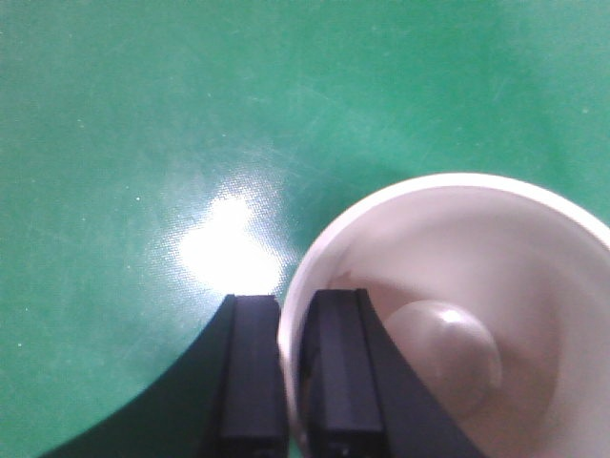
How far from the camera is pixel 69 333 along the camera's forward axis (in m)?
0.209

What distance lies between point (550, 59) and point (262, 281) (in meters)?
0.159

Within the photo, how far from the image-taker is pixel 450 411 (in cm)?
16.4

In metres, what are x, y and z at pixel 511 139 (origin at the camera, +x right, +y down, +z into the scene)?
(0.093, -0.030, 0.205)

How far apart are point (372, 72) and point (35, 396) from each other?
8.10 inches

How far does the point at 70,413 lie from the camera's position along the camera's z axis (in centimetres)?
20.5

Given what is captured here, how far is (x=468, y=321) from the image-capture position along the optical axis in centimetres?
16.5

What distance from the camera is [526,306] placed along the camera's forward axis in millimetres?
140

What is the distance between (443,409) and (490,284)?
0.272ft

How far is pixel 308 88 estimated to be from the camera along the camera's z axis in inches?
8.35

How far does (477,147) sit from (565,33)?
6.4 cm

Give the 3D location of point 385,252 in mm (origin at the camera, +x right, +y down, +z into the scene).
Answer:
(28, 14, 148)

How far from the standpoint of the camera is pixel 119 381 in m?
0.205

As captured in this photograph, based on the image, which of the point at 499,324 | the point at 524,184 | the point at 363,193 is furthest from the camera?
the point at 363,193

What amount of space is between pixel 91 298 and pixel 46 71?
4.21 inches

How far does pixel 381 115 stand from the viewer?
0.686 feet

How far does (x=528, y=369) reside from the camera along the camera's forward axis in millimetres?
143

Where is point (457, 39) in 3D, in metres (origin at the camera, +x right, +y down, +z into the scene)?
(0.072, -0.075, 0.211)

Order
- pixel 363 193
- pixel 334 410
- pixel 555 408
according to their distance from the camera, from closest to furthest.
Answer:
1. pixel 334 410
2. pixel 555 408
3. pixel 363 193

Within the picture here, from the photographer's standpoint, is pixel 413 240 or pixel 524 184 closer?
pixel 524 184

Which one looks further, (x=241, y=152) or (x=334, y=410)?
(x=241, y=152)

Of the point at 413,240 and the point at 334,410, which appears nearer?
the point at 334,410

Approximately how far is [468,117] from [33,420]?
0.757ft
